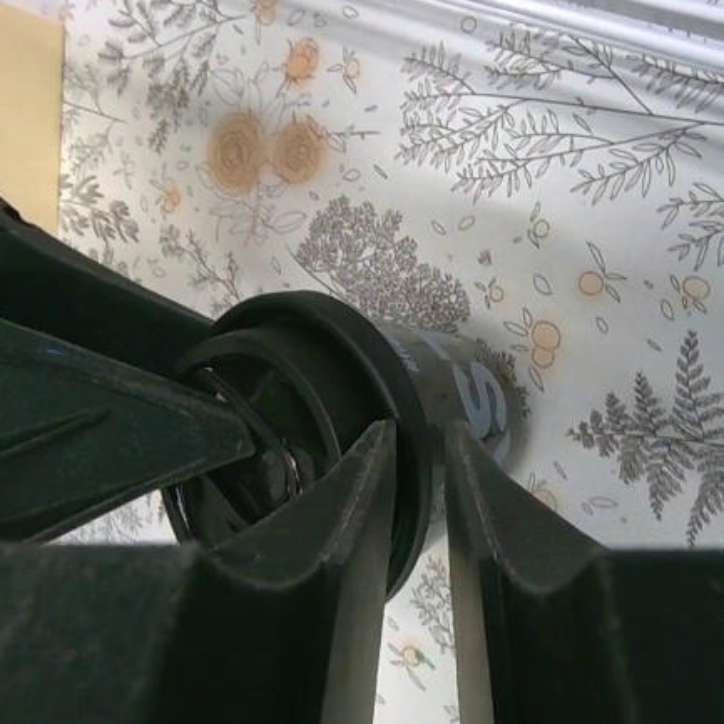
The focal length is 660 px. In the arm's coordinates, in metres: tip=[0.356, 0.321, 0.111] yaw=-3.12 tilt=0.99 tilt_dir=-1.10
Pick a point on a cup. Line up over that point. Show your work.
Cup: at (467, 395)
Where the gripper would land: (426, 434)
Error right in the image: about -0.013 m, after correcting for the viewing angle (in raw pixels, the point is right of the landing spot)
Error up in the image: about 0.005 m
Image right, in the arm's axes = (cos(yaw), sin(yaw)) = (cos(-3.12), sin(-3.12)) = (-1.000, -0.022)
Image up, in the arm's axes = (-sin(yaw), cos(yaw)) = (0.022, -1.000)
Move = error right * image right + error up * image up = -0.013 * (-1.000, -0.022) + 0.005 * (0.022, -1.000) = (0.013, -0.005) m
New position = tip + move = (0.356, 0.321) + (0.013, -0.005) = (0.369, 0.316) m
Length of the move = sqrt(0.013^2 + (-0.005)^2) = 0.014 m
Lined up before moving (within 0.02 m)? 0.014 < 0.02, so yes
